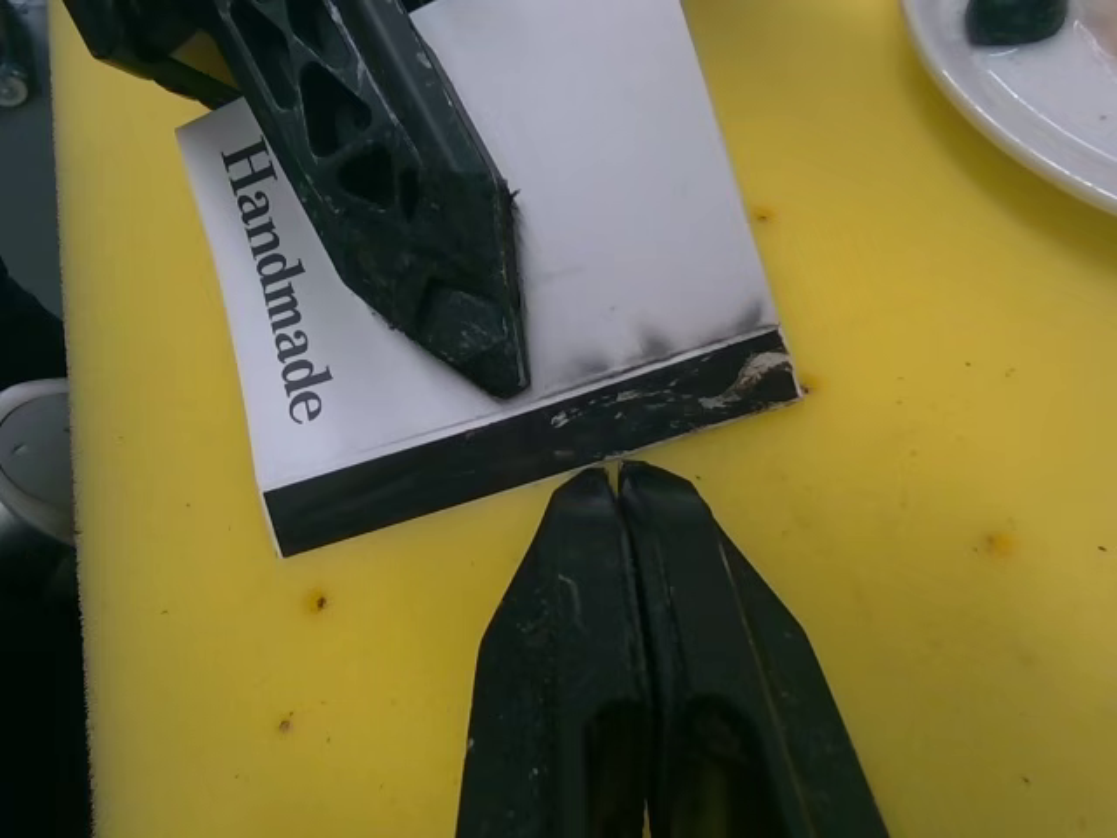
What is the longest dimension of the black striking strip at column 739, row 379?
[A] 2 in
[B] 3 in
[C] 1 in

B

